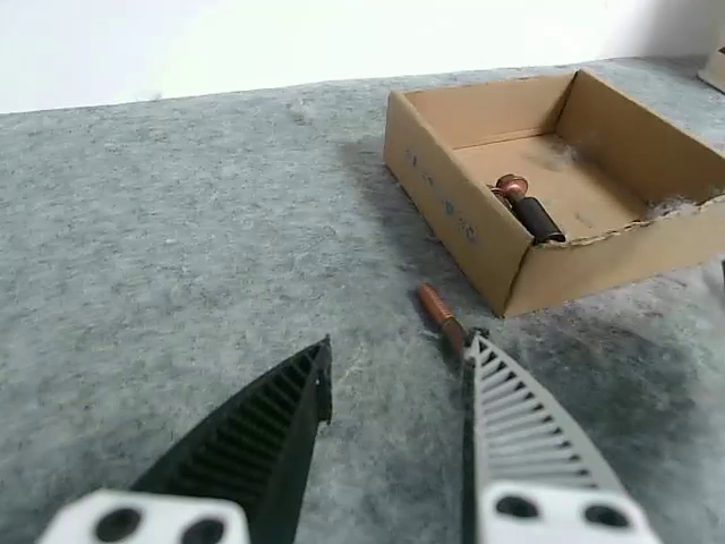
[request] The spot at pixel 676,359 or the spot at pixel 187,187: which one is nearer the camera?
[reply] The spot at pixel 676,359.
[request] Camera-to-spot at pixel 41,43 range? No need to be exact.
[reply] 15 inches.
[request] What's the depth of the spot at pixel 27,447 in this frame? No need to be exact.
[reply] 8 inches.
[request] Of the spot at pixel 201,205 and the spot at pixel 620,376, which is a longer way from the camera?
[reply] The spot at pixel 201,205.
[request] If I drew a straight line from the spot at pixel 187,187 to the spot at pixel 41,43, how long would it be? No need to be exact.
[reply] 7 inches.
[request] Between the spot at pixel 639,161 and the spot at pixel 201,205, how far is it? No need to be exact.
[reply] 12 inches.
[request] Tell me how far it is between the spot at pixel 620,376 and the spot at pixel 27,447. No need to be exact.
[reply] 10 inches.
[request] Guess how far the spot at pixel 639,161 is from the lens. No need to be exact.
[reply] 14 inches.
